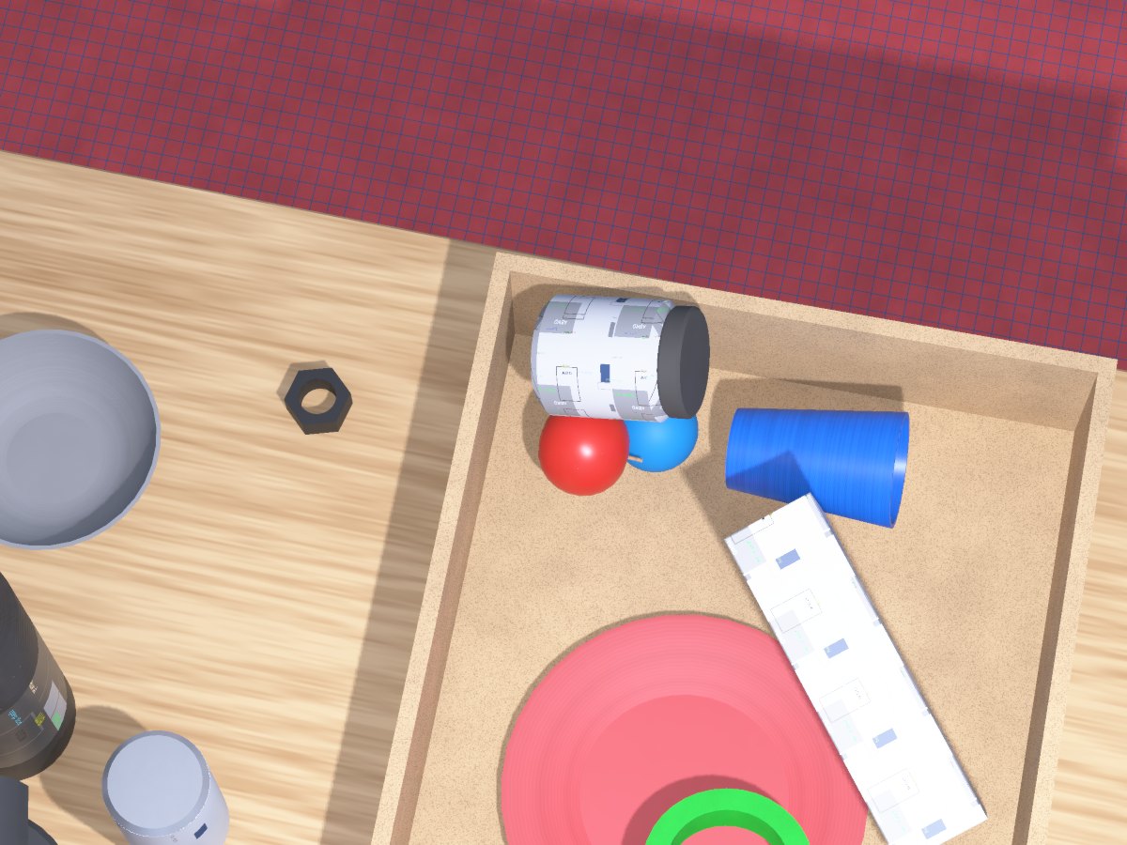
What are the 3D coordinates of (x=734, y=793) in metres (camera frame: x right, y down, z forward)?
(0.106, 0.229, 2.120)

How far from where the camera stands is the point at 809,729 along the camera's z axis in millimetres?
2204

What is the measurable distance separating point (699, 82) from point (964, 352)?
111.0cm

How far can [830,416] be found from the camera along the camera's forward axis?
217.9cm

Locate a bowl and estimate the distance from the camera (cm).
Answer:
[70,438], 228.6 cm

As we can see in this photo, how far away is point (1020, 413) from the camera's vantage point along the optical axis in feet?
7.434

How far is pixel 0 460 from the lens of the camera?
228.1 cm

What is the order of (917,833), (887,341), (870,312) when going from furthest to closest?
1. (870,312)
2. (887,341)
3. (917,833)

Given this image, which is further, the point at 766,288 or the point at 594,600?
the point at 766,288

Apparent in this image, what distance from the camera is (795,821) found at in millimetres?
2110

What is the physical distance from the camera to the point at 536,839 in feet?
7.157

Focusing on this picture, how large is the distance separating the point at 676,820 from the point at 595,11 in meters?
1.324

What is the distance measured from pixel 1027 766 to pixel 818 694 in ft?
0.675

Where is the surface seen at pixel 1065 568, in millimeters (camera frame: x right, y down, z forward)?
(314, 91, 2151)

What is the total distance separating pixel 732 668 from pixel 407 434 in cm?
27.0

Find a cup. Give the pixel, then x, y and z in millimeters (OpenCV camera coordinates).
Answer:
(822,459), at (163, 23, 2163)

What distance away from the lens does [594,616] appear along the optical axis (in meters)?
2.243

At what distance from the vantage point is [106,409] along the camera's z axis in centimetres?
228.6

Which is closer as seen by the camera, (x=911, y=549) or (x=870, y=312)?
(x=911, y=549)
